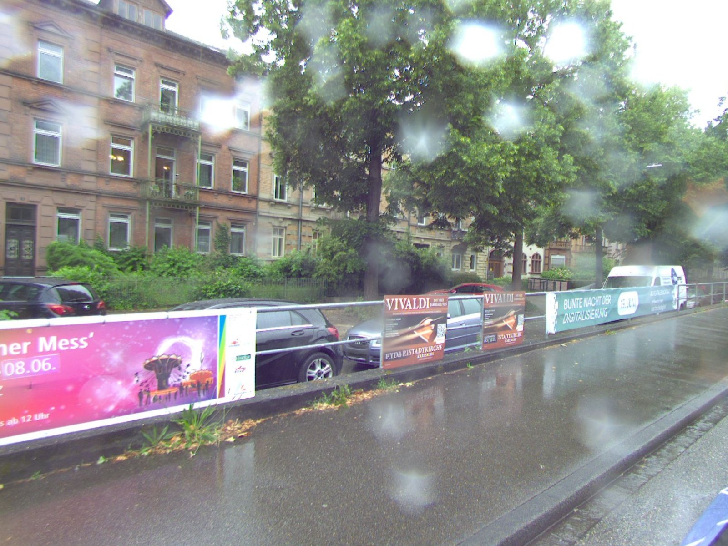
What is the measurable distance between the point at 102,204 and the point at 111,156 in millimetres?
4241

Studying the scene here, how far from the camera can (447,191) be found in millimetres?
12688

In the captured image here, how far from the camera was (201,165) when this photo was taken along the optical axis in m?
25.9

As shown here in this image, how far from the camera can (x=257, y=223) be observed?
27.6 meters

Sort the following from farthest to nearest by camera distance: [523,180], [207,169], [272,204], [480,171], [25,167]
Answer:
[272,204], [207,169], [25,167], [523,180], [480,171]

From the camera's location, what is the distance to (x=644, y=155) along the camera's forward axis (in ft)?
88.8

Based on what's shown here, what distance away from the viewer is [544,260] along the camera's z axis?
5177 centimetres

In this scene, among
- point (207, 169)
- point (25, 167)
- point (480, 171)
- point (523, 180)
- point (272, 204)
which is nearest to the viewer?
point (480, 171)

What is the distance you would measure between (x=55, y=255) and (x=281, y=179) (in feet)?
28.4

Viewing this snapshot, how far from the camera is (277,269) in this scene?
77.6 ft

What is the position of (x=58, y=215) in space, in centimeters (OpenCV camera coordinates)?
(-1406, -256, 2109)

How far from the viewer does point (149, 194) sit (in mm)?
22938

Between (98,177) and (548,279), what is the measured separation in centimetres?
3723

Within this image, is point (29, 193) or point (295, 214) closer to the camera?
point (29, 193)

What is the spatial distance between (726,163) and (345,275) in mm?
25052

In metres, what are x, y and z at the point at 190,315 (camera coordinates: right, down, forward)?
(-1.45, 0.35, 3.82)

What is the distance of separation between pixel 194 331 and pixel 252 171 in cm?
2486

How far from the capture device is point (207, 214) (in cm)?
2545

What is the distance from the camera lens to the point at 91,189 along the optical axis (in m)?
21.7

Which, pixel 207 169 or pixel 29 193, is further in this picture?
pixel 207 169

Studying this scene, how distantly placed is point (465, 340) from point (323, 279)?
13.7 m

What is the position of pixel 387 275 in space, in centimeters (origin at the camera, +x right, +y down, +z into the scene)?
(133, 13, 2532)

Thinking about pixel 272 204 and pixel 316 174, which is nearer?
pixel 316 174
